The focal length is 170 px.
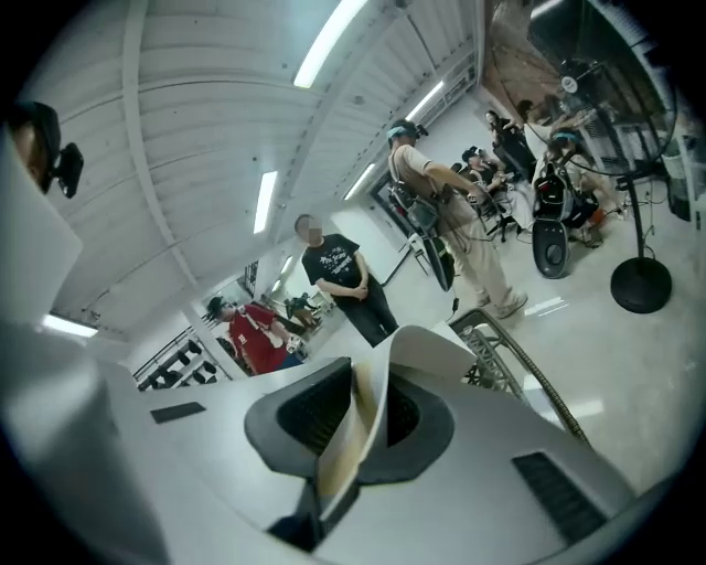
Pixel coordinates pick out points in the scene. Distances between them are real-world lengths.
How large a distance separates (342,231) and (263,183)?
9.333 feet

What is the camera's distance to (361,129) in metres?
2.664

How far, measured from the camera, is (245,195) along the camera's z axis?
2.292m

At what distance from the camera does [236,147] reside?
1.453 meters

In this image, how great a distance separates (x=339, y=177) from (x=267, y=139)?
8.066ft

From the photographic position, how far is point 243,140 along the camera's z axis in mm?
1440

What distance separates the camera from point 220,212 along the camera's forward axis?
7.006 feet

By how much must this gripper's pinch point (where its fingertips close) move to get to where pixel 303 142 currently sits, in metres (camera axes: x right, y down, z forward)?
(-0.750, -2.053, 1.959)

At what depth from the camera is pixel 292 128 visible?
1765 millimetres

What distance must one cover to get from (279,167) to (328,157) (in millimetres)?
1081

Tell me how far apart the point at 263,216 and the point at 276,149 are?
108.6cm

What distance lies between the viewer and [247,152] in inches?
64.66

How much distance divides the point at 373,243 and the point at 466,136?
144.02 inches

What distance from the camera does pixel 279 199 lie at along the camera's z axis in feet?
9.790

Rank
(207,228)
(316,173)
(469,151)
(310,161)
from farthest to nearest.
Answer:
(316,173)
(310,161)
(207,228)
(469,151)

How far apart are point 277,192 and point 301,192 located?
26.69 inches

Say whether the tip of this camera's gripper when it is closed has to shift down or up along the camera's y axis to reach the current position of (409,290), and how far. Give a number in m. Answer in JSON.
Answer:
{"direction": "down", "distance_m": 0.232}

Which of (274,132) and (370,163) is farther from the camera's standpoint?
(370,163)

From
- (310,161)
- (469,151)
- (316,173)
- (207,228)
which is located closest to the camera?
(469,151)

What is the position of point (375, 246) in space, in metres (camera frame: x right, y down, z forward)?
(0.636, -0.872, 4.902)

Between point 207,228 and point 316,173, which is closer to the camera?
point 207,228

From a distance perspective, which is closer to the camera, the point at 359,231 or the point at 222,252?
the point at 222,252

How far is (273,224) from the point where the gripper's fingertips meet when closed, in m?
4.163

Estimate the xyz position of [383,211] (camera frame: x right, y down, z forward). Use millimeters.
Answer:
(985, -2189, 5407)

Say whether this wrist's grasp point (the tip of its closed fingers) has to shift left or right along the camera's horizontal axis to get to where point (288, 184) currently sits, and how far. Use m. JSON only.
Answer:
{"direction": "left", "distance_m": 1.178}

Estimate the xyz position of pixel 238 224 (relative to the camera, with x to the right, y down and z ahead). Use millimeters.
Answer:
(-2210, -982, 2755)

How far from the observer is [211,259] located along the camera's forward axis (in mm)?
2862
